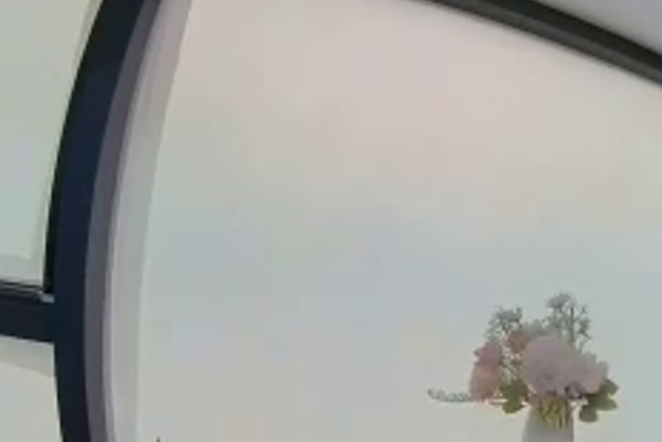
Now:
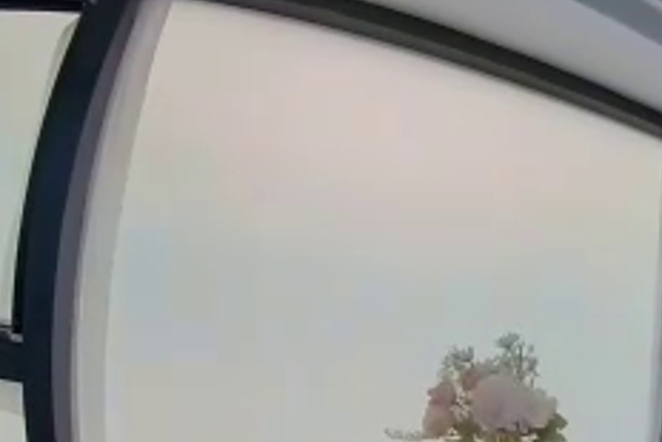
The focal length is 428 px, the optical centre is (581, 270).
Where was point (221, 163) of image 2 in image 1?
[259, 123]
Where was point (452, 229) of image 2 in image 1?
[493, 192]
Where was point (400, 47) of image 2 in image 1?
[442, 6]
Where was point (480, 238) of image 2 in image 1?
[522, 201]
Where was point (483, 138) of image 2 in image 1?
[526, 100]
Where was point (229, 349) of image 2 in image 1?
[267, 310]
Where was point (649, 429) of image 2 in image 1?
out of view
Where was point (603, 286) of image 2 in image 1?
[644, 255]
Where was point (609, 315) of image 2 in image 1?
[649, 284]
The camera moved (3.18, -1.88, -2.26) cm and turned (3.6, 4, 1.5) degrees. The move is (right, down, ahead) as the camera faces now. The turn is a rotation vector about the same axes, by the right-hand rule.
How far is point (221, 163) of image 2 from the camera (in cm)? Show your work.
Same point in image 1: (259, 123)
Lens distortion: too large to triangulate
Estimated depth: about 77.7 cm
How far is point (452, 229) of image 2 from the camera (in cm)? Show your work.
Same point in image 1: (493, 192)
Lens distortion: small
With the camera's turn undone = (493, 192) rotated by (-3.6, -4, -1.5) degrees = (461, 221)
Disparity in x = 461 - 452 = 9 px, too small to triangulate
Estimated depth: about 107.2 cm
